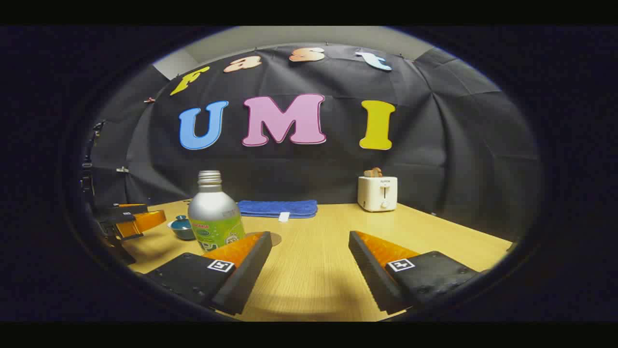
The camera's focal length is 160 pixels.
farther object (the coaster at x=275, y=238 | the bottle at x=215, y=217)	The coaster.
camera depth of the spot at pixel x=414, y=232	0.296m.
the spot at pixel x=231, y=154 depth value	0.628m.
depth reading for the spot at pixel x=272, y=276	0.186m.
